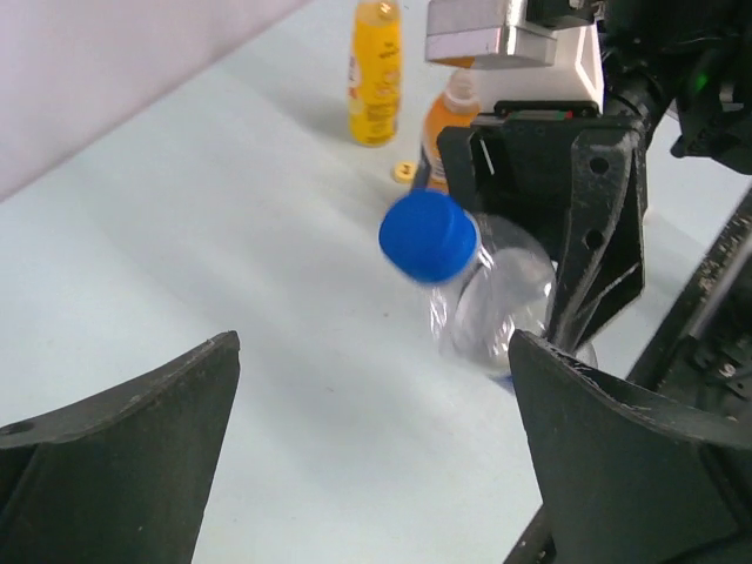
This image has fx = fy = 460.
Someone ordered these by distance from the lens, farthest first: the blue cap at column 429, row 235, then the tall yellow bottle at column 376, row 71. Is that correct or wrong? wrong
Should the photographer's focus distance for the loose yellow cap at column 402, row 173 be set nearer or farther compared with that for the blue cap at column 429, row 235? farther
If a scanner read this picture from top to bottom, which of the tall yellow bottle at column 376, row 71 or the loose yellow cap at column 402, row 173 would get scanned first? the tall yellow bottle
